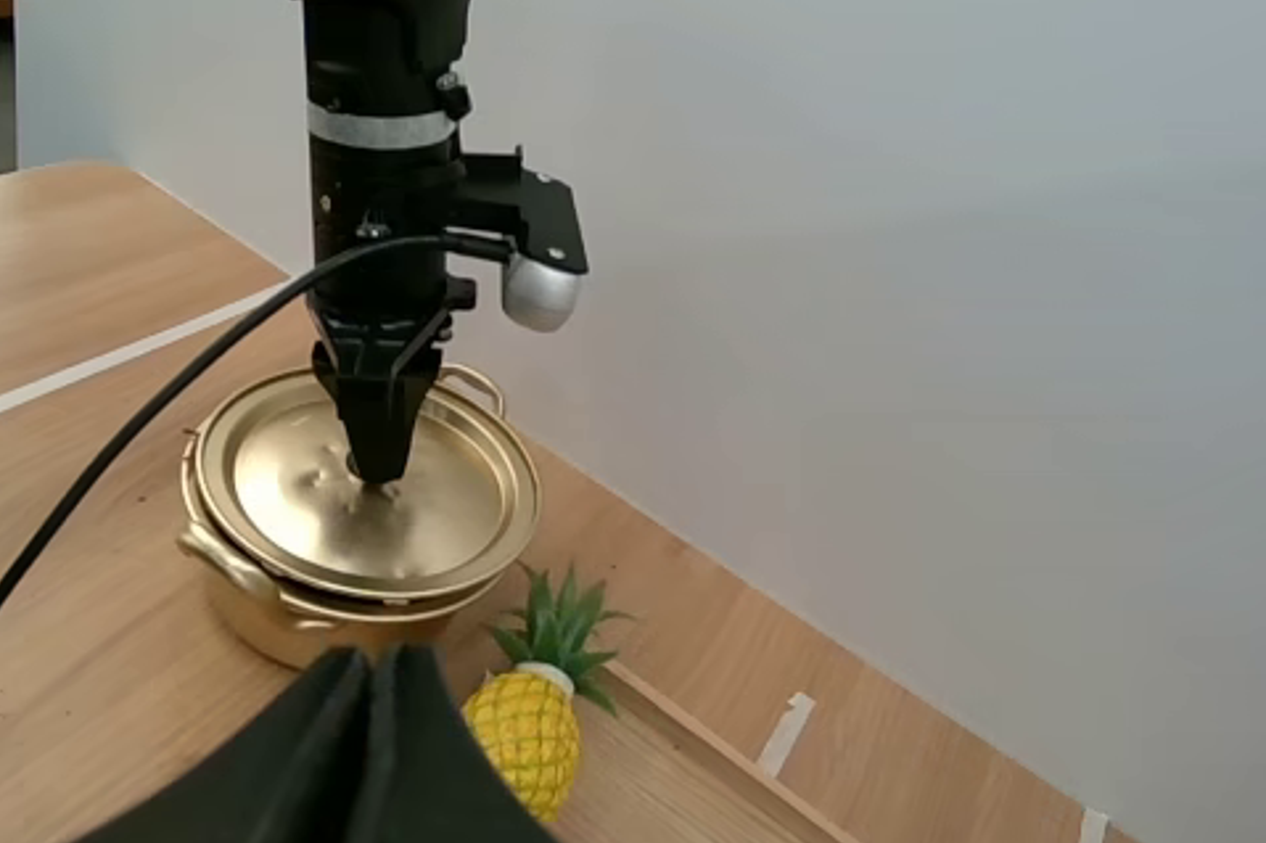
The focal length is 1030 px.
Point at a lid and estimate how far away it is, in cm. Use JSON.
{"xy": [426, 532], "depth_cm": 48.6}
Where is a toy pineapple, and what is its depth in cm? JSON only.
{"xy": [521, 717], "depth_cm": 42.5}
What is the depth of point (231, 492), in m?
0.464
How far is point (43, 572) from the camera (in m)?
0.495
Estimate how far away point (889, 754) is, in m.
0.559
